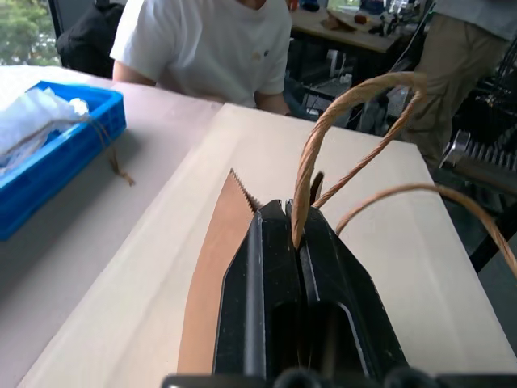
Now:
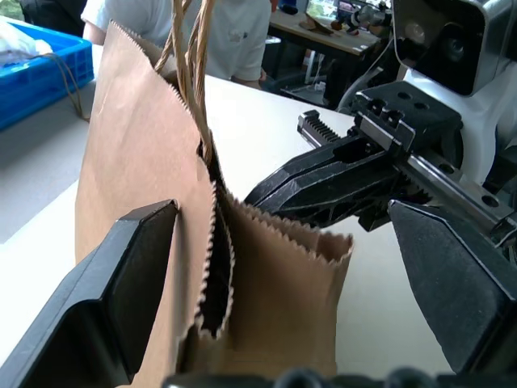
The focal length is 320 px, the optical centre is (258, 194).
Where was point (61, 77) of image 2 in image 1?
[98, 136]
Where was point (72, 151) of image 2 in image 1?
[112, 213]
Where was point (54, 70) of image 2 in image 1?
[91, 132]
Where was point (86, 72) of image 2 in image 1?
[119, 123]
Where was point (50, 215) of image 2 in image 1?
[99, 287]
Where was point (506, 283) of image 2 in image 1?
on the gripper
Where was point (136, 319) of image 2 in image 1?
on the gripper
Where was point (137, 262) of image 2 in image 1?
on the gripper
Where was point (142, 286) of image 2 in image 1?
on the gripper
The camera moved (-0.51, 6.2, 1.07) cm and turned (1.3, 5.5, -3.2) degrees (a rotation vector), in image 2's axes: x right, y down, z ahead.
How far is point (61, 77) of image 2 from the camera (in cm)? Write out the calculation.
In image 1: (98, 136)
Lens distortion: small
Without the rotation = (98, 136) rotated by (-1.3, -5.5, 3.2) degrees = (62, 130)
Disparity in y = 130 - 77 = 53 px
Pixels from centre = 130 - 194 = -64 px
Depth = (focal length · move down - pixels from centre · move ahead) / disparity = (320 · 6.2 - (-64) · 1.07) / 53 = (1984 - (-68.48)) / 53 = 2052.48 / 53 = 38.7 cm
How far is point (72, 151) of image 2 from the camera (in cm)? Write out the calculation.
In image 1: (112, 213)
Lens distortion: small
Without the rotation = (112, 213) rotated by (-1.3, -5.5, 3.2) degrees = (72, 212)
Disparity in y = 212 - 151 = 61 px
Pixels from centre = 212 - 194 = 18 px
Depth = (focal length · move down - pixels from centre · move ahead) / disparity = (320 · 6.2 - 18 · 1.07) / 61 = (1984 - 19.26) / 61 = 1964.74 / 61 = 32.2 cm
